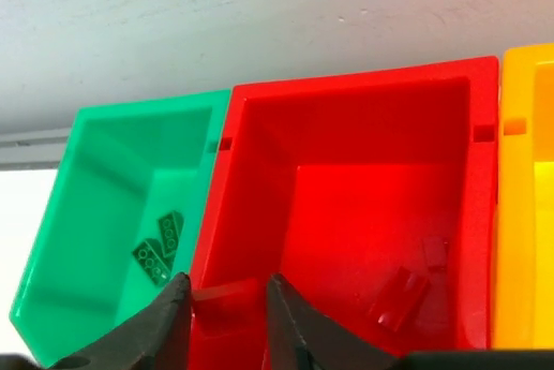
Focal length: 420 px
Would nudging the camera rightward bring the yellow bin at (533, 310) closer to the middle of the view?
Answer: Yes.
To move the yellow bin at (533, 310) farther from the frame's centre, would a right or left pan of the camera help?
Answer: Left.
